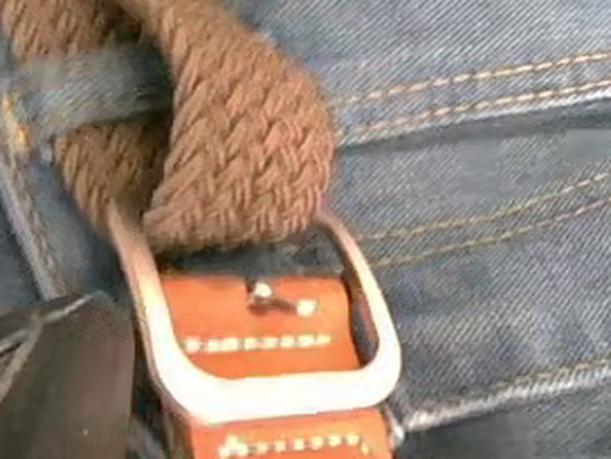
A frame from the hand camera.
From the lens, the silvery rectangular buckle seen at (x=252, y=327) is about 4.8 inches away.
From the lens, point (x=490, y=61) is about 6.7 inches away.
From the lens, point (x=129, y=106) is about 5.6 inches away.
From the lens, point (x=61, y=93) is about 5.6 inches away.
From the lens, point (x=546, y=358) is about 5.6 inches away.
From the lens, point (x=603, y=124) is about 6.8 inches away.
